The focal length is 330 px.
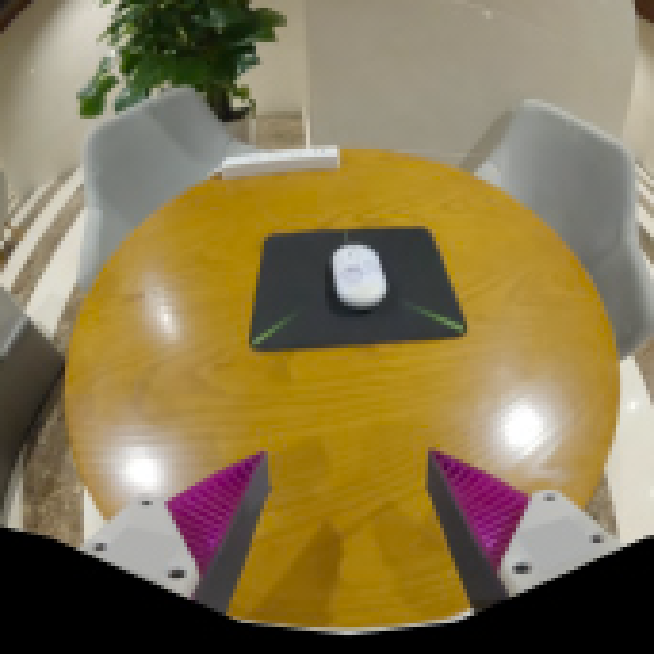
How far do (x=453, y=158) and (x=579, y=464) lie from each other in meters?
1.136

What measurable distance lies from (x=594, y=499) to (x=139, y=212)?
2058 mm

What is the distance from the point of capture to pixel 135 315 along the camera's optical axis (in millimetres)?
408

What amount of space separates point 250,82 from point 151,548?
154.89 inches

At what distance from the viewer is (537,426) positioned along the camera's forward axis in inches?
11.31

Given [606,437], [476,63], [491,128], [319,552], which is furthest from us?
[491,128]

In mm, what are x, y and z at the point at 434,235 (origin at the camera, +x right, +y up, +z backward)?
(157, 137, -466)

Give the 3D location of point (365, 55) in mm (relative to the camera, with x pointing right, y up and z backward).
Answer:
(98, 820, -750)

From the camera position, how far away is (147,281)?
1.465 ft

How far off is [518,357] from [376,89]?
0.941 meters

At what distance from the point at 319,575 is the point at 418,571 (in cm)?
8.5

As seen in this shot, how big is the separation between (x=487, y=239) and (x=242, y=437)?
43.5 cm

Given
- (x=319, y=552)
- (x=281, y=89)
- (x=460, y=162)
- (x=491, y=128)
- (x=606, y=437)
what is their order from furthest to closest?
1. (x=281, y=89)
2. (x=460, y=162)
3. (x=491, y=128)
4. (x=606, y=437)
5. (x=319, y=552)

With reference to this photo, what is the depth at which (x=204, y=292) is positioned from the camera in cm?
42.2

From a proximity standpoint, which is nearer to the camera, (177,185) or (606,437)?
(606,437)

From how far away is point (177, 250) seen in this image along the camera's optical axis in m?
0.482

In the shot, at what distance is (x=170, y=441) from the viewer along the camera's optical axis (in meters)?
0.303

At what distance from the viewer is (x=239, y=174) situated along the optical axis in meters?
0.600

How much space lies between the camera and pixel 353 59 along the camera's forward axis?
761 mm

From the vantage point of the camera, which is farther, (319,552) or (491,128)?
(491,128)

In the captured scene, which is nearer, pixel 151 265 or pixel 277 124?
pixel 151 265

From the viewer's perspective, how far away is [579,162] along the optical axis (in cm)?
75.6

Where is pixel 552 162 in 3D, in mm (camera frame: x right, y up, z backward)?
(731, 551, -812)
